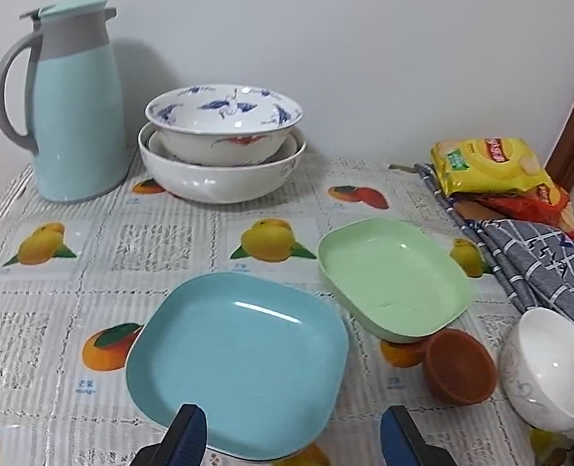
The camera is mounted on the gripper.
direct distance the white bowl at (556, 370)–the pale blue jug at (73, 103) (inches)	22.4
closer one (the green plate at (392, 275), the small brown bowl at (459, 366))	small brown bowl
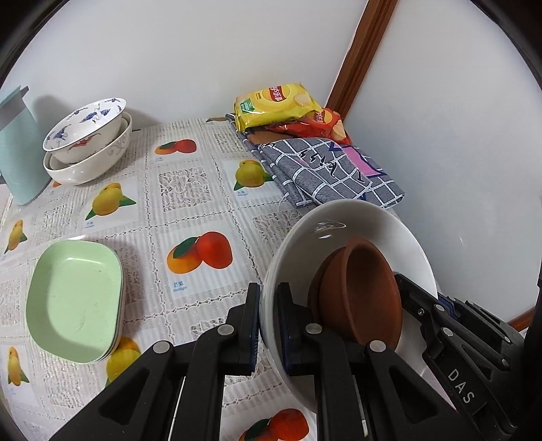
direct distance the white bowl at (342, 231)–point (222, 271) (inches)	6.6
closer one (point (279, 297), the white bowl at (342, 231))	point (279, 297)
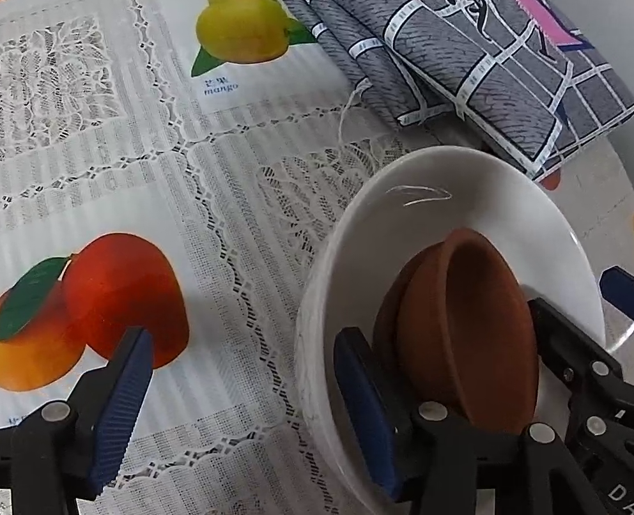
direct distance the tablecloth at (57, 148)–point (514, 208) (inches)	7.3
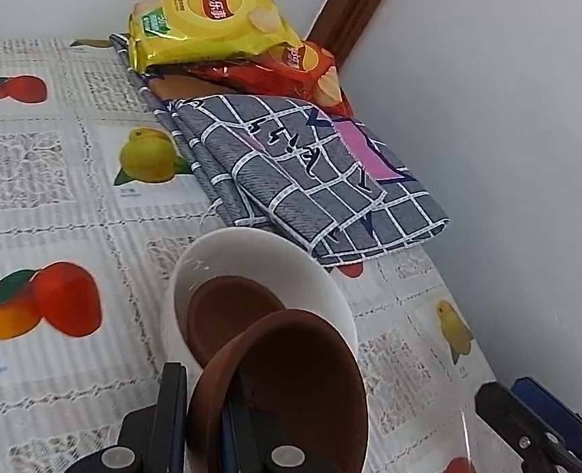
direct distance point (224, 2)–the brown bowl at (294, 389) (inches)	16.8
